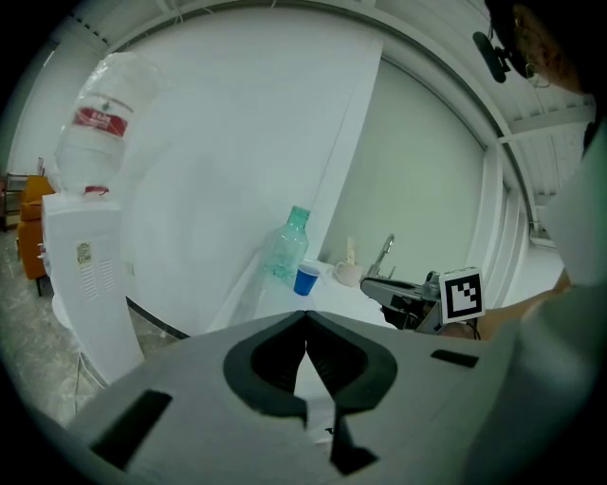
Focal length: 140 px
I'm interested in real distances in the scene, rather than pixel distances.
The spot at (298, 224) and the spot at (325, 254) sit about 37.9 centimetres from each other.
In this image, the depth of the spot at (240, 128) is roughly 50.6 centimetres.
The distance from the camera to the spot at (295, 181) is 56.3 centimetres.
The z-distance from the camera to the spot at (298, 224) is 46.0 centimetres.
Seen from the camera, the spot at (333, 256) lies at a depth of 79.5 centimetres.
